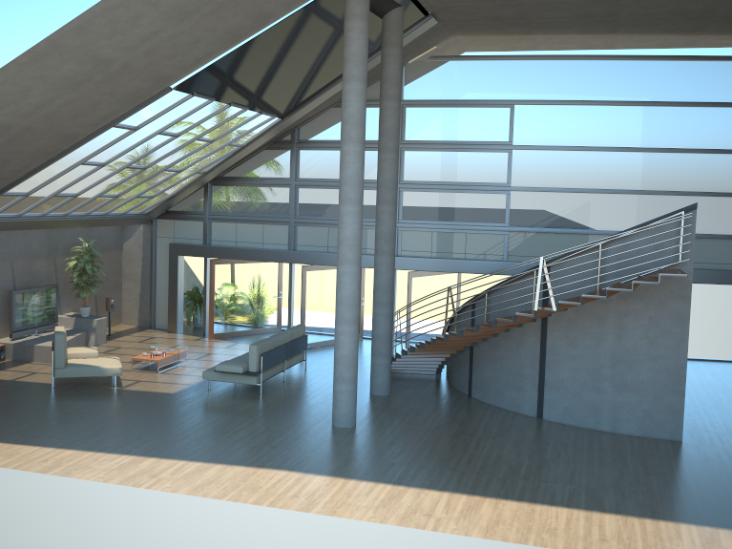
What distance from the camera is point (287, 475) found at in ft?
35.5

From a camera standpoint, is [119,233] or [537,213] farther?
[119,233]

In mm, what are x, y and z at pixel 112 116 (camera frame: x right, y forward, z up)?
(-4127, 13571, 2560)

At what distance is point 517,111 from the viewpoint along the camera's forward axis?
1841cm

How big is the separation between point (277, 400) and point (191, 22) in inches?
259

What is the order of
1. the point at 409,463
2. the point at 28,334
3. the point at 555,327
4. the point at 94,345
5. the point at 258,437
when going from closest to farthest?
the point at 409,463 < the point at 258,437 < the point at 555,327 < the point at 28,334 < the point at 94,345

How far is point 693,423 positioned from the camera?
1432cm

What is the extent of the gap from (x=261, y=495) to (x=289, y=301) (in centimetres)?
1021

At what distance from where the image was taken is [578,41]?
61.3 ft

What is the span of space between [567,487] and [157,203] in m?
13.0

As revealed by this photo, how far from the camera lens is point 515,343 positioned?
47.6ft

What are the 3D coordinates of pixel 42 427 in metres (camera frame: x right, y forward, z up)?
(-4.85, 12.53, -2.29)

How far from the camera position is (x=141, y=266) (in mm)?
21976

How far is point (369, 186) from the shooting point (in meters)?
19.2

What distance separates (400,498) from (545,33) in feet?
37.6

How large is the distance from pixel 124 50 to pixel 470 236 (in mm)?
9585

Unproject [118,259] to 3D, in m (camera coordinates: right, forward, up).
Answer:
(-6.51, 22.04, 0.40)

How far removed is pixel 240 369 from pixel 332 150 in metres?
6.67

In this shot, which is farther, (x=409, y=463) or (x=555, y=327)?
(x=555, y=327)

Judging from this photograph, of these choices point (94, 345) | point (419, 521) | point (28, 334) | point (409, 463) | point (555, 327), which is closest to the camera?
point (419, 521)

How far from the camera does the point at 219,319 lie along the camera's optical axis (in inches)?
814

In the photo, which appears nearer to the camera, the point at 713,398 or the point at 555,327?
the point at 555,327

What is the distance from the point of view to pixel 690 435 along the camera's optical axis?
44.4 feet
